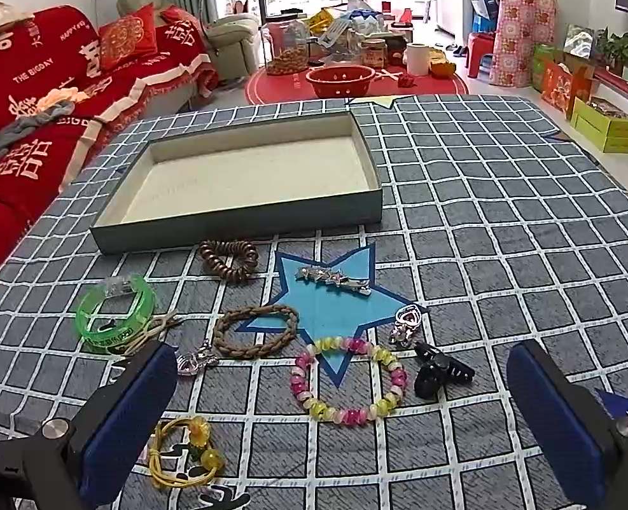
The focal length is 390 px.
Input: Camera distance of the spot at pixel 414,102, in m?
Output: 0.602 m.
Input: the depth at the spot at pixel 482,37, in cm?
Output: 233.4 cm.
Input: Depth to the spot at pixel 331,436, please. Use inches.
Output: 8.3 in.
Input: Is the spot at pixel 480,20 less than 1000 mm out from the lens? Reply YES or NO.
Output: NO.
